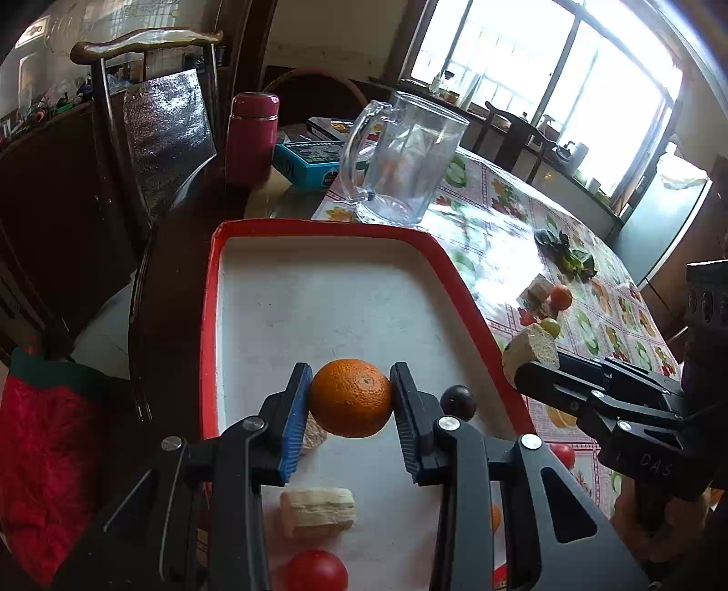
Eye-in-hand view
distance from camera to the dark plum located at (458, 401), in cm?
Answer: I'd say 16.9cm.
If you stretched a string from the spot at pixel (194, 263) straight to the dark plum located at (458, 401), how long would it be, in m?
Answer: Roughly 0.262m.
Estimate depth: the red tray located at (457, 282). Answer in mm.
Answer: About 244mm.
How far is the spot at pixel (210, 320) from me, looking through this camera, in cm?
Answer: Approximately 15.8cm.
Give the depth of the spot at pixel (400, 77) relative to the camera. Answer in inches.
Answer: The camera is 48.7in from the spot at pixel (400, 77).
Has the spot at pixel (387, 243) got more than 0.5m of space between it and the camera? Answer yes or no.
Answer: no
